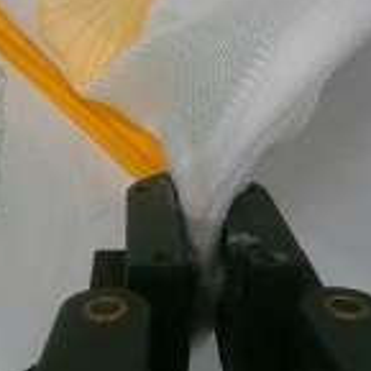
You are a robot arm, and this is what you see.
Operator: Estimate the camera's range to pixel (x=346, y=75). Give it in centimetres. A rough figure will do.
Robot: about 15 cm
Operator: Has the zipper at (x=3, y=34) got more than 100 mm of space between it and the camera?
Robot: yes
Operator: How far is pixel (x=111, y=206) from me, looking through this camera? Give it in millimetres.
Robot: about 145 mm
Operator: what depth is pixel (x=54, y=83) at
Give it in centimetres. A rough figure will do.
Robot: about 17 cm
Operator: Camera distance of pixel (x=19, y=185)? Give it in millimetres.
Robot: about 166 mm
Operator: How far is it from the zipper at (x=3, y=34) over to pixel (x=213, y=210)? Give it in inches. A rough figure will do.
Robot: about 5 in
